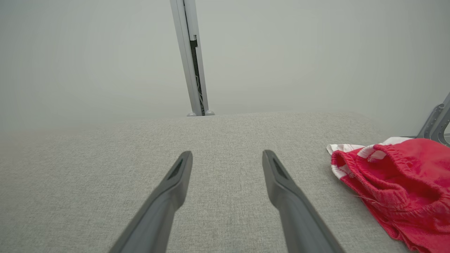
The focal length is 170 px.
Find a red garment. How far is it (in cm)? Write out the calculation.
Location: (397, 173)
Endpoints: (390, 144), (390, 236)
Span in the image = 236 - 144 = 92 px
True span ~ 9.5 cm
Depth = focal length * true span / span in the image = 170 * 9.5 / 92 = 17.6 cm
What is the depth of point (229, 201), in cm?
19.6
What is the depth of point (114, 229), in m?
0.173
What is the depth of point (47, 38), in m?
0.520
